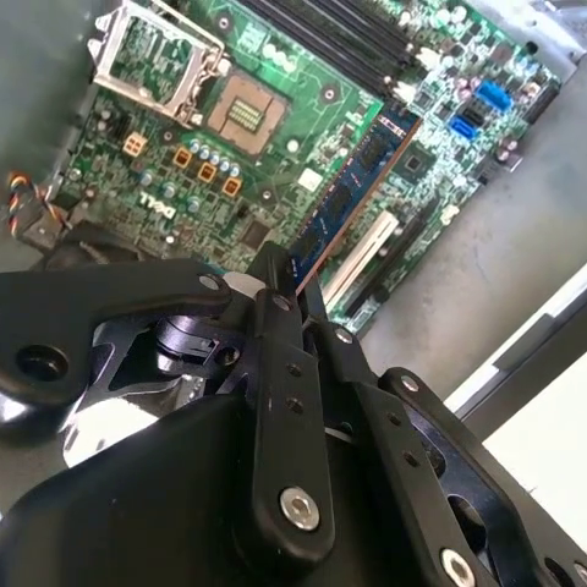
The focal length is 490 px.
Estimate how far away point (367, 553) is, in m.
0.068
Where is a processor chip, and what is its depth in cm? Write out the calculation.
Position in the image: (248, 110)
Edge pixels: (229, 141), (263, 85)
Span in pixels = √((263 − 229)² + (141 − 85)²) = 66 px
Actual span ≈ 4.0 cm
Distance = focal length × actual span ÷ span in pixels = 490 × 4.0 ÷ 66 = 29.7 cm
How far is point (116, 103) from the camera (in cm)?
30.5
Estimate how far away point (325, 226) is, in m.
0.143
